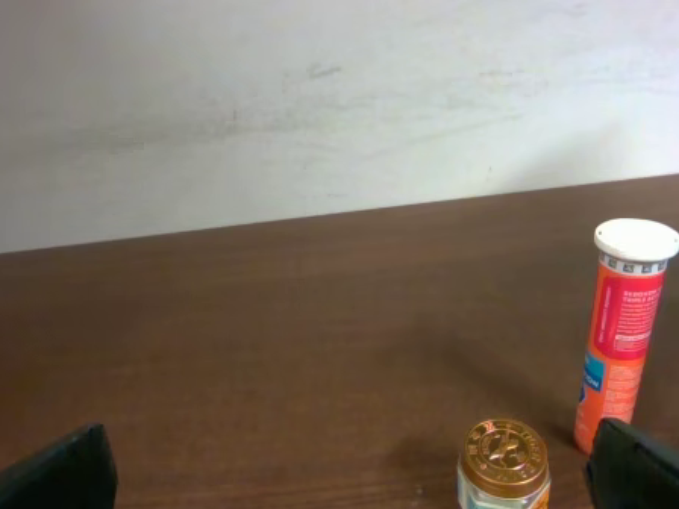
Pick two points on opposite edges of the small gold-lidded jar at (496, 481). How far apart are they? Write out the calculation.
Physical size ≈ 4.1 cm
Endpoints: (458, 481), (549, 481)
Size in the image = 549 − 458 = 91 px
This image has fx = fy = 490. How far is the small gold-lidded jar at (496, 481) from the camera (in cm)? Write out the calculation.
Distance = focal length × physical size / size in the image = 490 × 4.1 / 91 = 22.1 cm
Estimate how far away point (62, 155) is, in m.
0.612
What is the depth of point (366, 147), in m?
0.601
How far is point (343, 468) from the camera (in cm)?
29.4
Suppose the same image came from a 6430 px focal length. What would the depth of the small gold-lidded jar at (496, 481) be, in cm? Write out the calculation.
Distance = focal length × physical size / size in the image = 6430 × 4.1 / 91 = 289.7 cm
